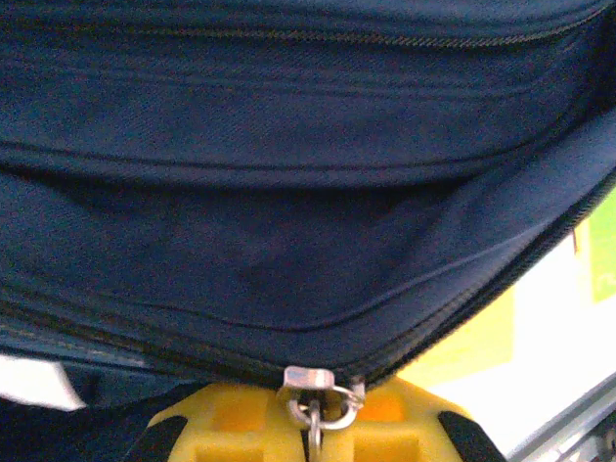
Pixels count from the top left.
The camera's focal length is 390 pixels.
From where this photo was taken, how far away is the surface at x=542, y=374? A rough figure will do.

About 33 cm

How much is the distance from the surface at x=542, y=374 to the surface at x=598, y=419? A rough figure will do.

About 10 cm

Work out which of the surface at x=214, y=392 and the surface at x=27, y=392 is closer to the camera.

The surface at x=214, y=392

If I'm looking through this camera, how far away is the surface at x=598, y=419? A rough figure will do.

About 36 cm

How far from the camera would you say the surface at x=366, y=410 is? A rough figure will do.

About 7 cm

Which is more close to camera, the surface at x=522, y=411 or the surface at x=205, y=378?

The surface at x=205, y=378

